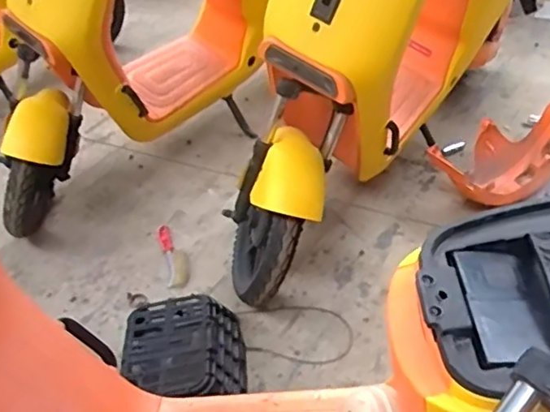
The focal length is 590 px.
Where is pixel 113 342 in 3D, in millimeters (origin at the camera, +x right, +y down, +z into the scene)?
(-381, 323, 1415)

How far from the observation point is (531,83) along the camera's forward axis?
6.926 feet

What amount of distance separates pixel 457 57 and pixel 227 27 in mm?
741

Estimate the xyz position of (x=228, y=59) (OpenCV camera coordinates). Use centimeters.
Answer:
(-15.2, -48.3, 195.2)

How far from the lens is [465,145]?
1852 millimetres

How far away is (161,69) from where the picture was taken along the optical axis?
1.922 metres

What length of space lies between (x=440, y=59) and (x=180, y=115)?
791 mm

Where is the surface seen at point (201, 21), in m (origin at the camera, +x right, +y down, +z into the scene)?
(-0.240, -0.610, 1.961)

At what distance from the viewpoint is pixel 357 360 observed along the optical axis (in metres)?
1.271

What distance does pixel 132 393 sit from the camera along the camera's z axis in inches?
36.12

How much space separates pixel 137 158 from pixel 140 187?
16.7cm

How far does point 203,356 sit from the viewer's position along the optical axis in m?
1.162

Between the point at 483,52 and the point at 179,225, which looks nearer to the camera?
the point at 179,225

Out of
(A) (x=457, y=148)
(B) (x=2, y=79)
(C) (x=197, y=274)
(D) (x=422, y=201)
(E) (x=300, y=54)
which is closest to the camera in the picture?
(E) (x=300, y=54)

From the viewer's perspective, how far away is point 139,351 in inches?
48.74

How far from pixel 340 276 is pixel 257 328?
0.252m

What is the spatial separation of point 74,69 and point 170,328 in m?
0.708

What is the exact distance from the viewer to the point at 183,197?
1768 mm

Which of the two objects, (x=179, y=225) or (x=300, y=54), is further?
(x=179, y=225)

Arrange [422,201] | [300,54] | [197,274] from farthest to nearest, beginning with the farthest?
[422,201] > [197,274] > [300,54]

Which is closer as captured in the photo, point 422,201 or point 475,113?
point 422,201

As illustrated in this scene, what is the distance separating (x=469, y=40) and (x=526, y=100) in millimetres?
485

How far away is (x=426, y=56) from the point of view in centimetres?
163.6
